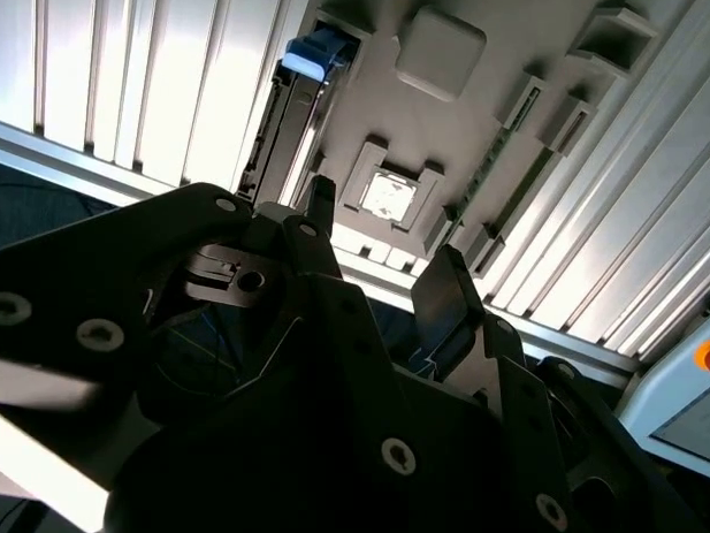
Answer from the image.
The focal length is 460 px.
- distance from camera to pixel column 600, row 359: 440 millimetres
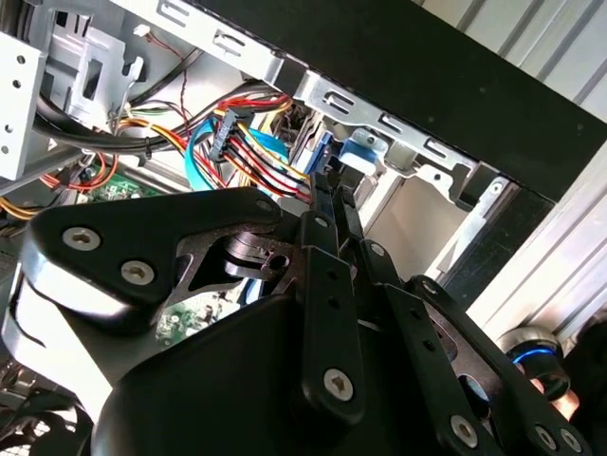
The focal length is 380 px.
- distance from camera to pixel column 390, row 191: 347 millimetres
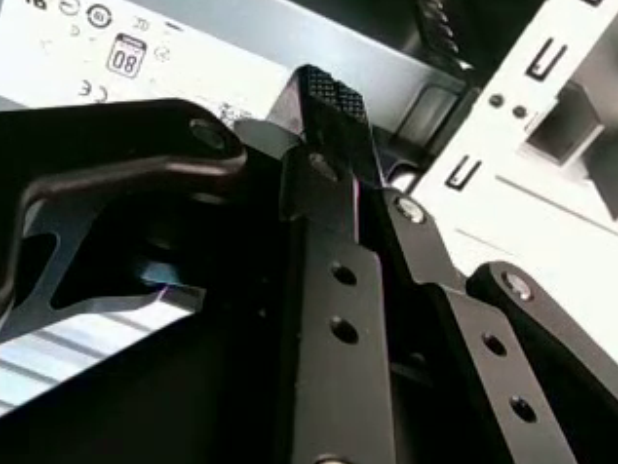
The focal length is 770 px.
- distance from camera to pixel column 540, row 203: 430 millimetres
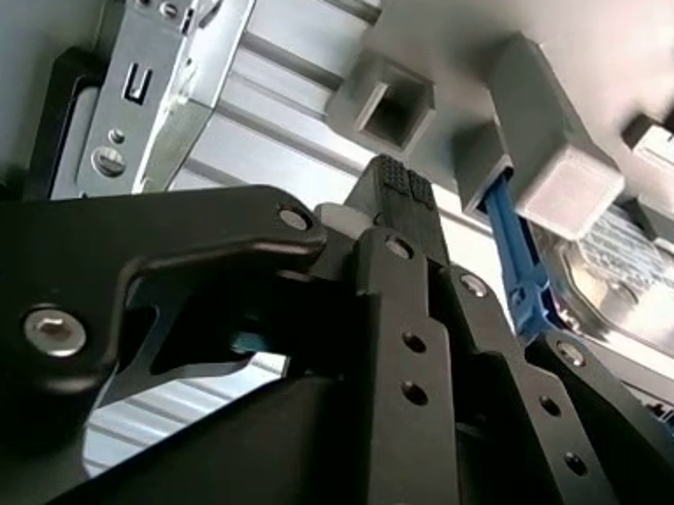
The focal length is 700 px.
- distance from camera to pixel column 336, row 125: 372 millimetres
